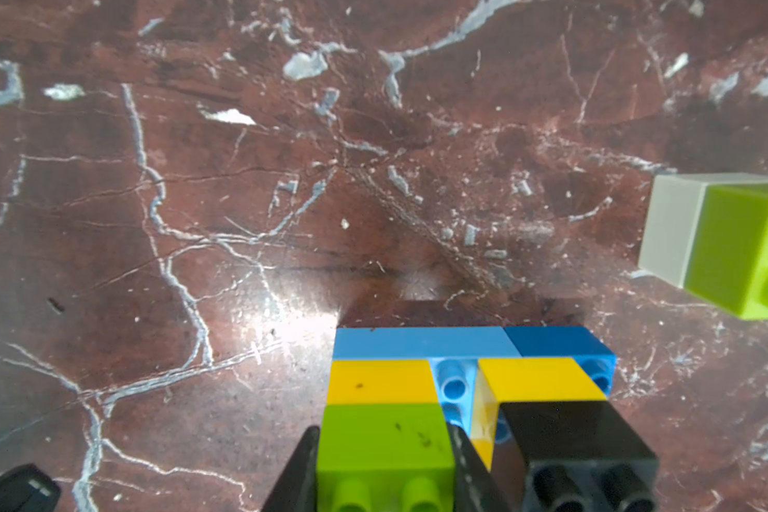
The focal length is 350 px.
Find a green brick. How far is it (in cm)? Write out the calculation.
Location: (385, 452)
Edges: (317, 481), (453, 481)
Size in pixels = 453 - 317 = 136 px
Physical size ~ 2.9 cm
Distance = focal length * physical size / size in pixels = 350 * 2.9 / 136 = 7.5 cm
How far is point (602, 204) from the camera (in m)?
0.123
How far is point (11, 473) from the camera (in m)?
0.115
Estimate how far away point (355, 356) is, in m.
0.111
